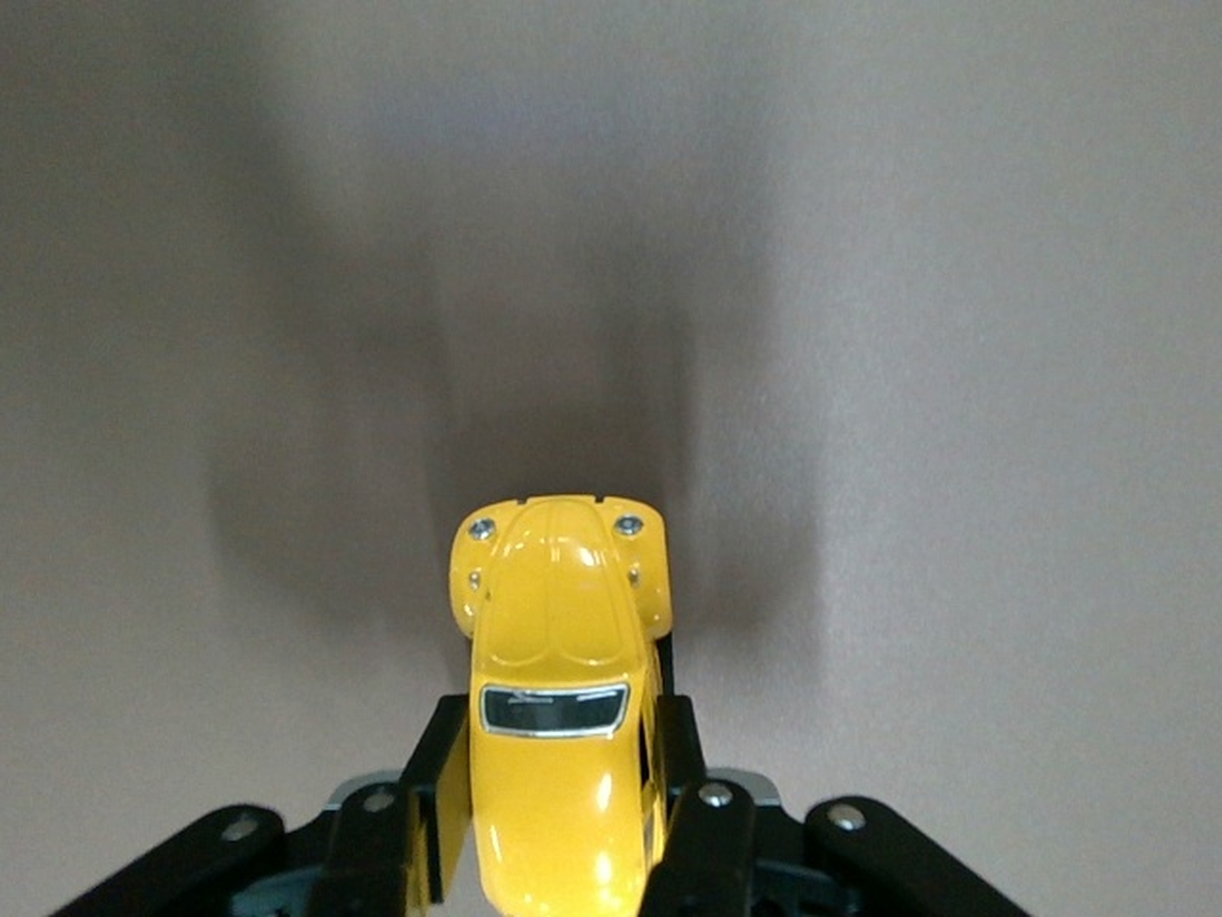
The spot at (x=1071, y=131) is 0 mm above the work surface.
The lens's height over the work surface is 164 mm.
